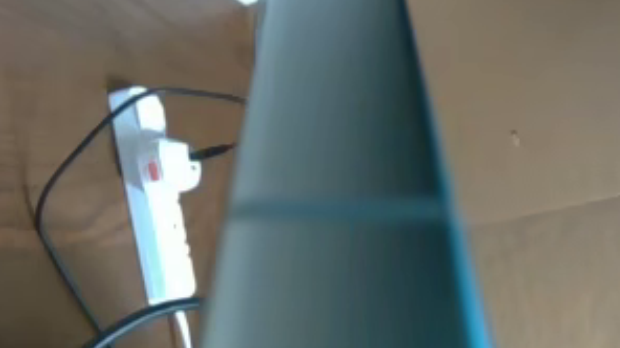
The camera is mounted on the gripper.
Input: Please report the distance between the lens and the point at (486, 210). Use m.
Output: Looks like 0.928 m.
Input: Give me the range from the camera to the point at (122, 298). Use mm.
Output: Roughly 612 mm from the viewpoint.
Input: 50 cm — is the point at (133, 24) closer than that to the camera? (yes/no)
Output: No.
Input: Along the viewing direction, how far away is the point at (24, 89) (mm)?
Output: About 554 mm.
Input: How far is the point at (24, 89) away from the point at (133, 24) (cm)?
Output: roughly 22.7 cm
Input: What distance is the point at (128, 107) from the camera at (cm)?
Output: The camera is 66.5 cm from the point at (128, 107).
